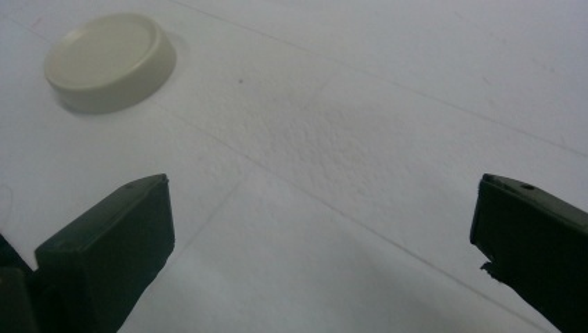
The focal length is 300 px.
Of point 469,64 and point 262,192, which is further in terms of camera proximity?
point 469,64

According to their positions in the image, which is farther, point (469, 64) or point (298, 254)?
point (469, 64)

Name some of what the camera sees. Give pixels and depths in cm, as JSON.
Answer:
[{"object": "lid", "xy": [108, 63], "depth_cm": 19.9}]

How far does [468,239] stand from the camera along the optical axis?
140 mm

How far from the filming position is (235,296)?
0.136 m

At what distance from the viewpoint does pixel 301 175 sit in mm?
165

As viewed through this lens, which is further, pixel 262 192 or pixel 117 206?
pixel 262 192

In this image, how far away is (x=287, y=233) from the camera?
5.86 inches

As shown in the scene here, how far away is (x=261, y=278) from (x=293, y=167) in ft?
0.198

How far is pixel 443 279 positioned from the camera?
13.2 centimetres

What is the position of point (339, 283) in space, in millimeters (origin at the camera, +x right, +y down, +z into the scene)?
(21, 53, 135)

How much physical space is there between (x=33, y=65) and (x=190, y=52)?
0.126m

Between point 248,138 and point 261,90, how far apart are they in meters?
0.038

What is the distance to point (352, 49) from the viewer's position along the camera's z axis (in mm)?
212

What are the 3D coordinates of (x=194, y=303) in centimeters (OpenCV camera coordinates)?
(-4.5, 6.2, 13.6)

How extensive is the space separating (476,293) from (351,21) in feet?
0.641

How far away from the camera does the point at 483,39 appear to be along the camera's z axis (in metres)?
0.206

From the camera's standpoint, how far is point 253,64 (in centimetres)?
21.3
